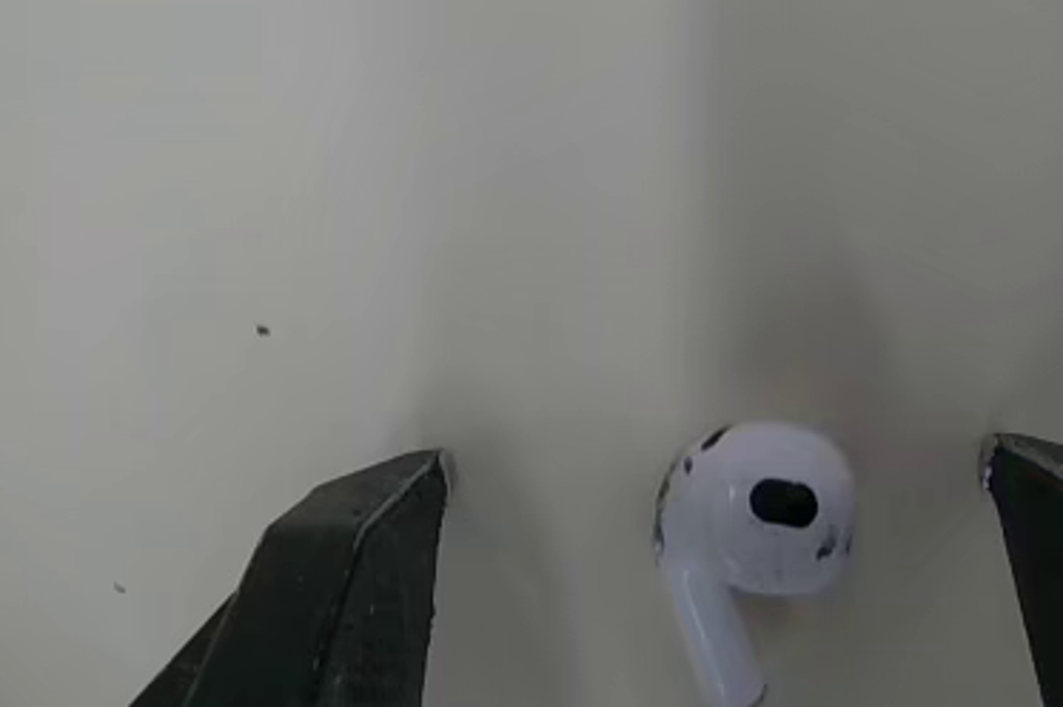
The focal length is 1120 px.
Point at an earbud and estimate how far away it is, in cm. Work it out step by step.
Pixel: (756, 500)
Opposite edges: (662, 570), (842, 570)
Span in pixels = 842 - 662 = 180 px
Actual span ~ 1.6 cm
Distance from the camera = focal length * actual span / span in pixels = 1120 * 1.6 / 180 = 10.0 cm
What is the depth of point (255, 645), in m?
0.068
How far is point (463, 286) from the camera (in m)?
0.099
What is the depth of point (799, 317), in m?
0.099
